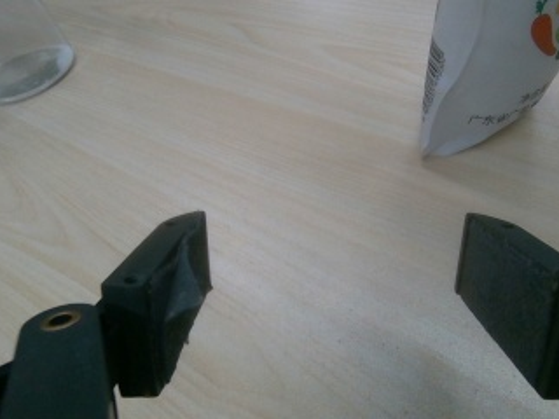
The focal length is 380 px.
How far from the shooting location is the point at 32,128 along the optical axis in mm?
260

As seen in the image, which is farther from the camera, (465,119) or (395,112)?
(395,112)

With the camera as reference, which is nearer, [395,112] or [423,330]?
[423,330]

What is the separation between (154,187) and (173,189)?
0.012 metres

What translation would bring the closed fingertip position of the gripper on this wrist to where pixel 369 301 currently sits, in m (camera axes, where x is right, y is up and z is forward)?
(0.020, -0.029, 0.032)

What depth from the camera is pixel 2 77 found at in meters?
0.278

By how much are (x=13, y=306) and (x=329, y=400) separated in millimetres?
145

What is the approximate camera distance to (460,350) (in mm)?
127

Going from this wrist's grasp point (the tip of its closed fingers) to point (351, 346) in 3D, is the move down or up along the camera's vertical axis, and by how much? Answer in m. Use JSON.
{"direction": "down", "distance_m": 0.043}

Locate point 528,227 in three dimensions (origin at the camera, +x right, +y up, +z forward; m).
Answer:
(0.101, -0.007, 0.149)

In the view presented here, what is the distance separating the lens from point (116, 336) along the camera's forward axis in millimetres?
66

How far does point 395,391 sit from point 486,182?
100 mm

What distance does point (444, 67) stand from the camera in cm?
14.8

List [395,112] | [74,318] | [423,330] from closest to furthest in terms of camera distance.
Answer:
[74,318] → [423,330] → [395,112]

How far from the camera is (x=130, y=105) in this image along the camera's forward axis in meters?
0.254

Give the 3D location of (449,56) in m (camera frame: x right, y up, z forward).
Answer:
(0.067, 0.060, 0.144)

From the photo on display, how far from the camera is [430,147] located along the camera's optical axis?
0.175 metres

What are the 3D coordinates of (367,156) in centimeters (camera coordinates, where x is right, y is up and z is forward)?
(4.4, 2.7, 18.8)

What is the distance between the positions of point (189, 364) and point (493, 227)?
0.114 m

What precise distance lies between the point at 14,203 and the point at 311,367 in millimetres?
189

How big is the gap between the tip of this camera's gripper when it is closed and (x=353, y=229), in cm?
5.6

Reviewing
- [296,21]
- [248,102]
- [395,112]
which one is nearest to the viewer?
[395,112]

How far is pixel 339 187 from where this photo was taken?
18.0 centimetres

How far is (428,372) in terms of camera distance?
125mm

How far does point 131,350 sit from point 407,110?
0.184 meters

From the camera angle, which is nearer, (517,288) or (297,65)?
(517,288)

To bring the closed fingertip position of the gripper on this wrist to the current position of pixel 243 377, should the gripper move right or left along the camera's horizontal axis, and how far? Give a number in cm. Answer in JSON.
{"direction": "left", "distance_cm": 2.7}
